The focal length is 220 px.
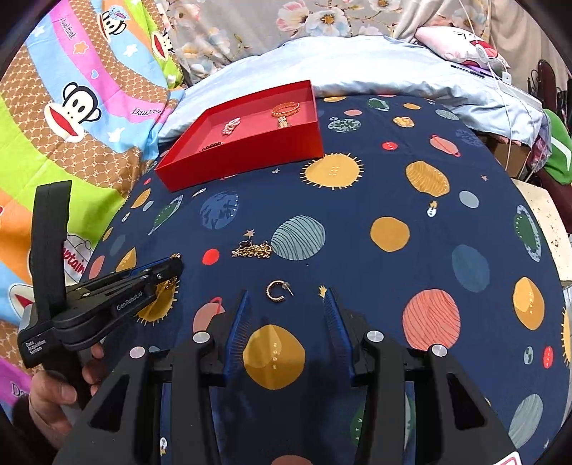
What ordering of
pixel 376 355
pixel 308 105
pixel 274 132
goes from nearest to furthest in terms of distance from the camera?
pixel 376 355 → pixel 274 132 → pixel 308 105

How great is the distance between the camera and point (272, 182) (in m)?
0.250

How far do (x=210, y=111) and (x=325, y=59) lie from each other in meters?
0.464

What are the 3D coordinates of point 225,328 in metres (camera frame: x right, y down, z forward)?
(-0.025, 0.035, 0.081)

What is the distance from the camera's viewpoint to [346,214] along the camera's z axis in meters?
0.196

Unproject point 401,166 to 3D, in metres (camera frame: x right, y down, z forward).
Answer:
(0.129, -0.084, 0.216)

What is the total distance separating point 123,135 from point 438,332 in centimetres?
72.8

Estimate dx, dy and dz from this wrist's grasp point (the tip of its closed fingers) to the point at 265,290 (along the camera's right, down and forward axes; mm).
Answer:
(-19, 3, 44)

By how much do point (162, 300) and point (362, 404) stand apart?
200 mm

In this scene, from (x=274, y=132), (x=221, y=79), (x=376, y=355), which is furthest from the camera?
(x=221, y=79)

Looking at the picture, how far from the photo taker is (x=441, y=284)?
5.30 inches

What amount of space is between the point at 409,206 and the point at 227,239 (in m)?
0.180

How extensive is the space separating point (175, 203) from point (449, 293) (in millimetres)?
335

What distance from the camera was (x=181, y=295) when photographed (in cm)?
19.2

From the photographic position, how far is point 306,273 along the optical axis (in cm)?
17.3

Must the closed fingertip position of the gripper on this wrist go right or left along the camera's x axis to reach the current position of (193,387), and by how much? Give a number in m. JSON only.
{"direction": "left", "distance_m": 0.029}

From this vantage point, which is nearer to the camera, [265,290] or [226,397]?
[226,397]

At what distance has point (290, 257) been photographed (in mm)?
186

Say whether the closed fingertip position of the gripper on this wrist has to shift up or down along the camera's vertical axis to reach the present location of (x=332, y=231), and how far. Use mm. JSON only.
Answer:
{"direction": "up", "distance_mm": 45}

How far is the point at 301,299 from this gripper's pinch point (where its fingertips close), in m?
0.034

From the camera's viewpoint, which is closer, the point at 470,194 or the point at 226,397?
the point at 226,397

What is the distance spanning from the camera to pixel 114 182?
0.372 meters

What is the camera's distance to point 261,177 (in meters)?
0.261

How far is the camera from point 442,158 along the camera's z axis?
0.687ft

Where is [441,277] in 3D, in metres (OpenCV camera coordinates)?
(0.117, 0.028, 0.137)

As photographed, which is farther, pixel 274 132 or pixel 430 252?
pixel 274 132

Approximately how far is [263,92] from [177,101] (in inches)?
18.61
